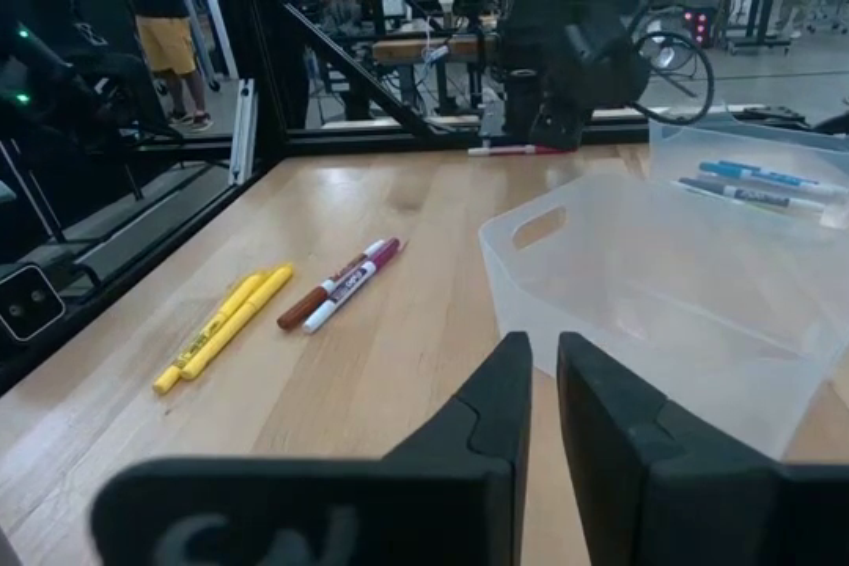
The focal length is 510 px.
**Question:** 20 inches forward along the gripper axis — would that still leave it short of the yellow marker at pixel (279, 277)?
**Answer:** Nope

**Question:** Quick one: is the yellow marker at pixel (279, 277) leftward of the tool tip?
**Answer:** Yep

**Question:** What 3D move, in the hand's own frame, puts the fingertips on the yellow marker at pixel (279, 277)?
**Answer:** Left: 7.5 inches, down: 3.5 inches, forward: 11.8 inches

